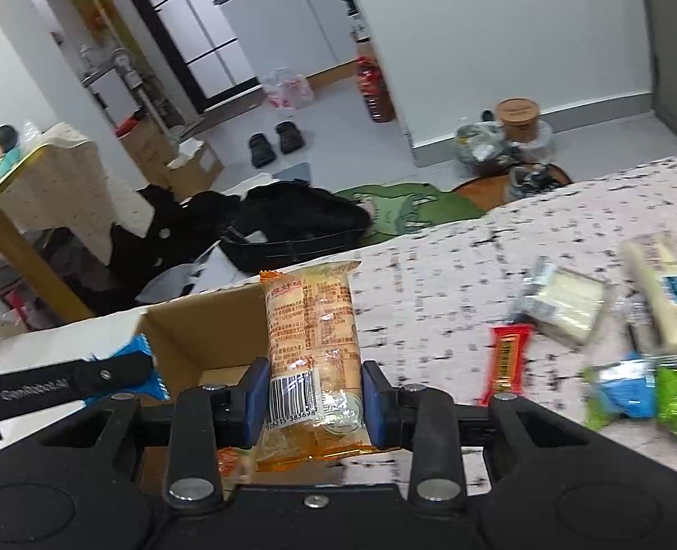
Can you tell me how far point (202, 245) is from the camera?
53.58 inches

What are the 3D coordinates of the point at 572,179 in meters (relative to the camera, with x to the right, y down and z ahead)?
(0.684, -0.272, 1.070)

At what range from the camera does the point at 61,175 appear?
97.0cm

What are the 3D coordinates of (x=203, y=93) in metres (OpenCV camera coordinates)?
(-1.038, -1.410, 2.939)

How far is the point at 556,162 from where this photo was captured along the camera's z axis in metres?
1.136

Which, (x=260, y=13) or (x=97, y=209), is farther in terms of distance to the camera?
(x=260, y=13)

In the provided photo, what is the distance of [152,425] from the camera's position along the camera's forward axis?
3.33 inches

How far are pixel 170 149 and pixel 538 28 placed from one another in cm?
170.6

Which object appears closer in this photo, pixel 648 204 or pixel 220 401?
pixel 220 401

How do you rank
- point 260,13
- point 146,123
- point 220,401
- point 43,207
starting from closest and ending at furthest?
1. point 220,401
2. point 43,207
3. point 146,123
4. point 260,13

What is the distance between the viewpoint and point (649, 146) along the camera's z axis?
1.025 m

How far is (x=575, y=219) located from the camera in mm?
356

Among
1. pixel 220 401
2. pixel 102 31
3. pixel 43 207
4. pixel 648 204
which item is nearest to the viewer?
pixel 220 401

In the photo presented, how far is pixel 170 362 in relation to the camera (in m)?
0.373

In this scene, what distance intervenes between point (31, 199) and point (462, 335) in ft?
4.061

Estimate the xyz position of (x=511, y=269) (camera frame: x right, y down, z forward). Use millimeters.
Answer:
(154, -5, 352)

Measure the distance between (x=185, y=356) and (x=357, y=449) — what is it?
311 mm

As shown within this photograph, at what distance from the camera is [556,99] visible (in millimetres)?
1180

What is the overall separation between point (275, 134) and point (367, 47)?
28.64 inches

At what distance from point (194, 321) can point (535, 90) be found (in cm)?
129.9

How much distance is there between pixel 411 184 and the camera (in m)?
1.320

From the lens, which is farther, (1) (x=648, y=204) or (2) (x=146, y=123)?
(2) (x=146, y=123)

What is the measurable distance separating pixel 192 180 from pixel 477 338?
174.2 centimetres
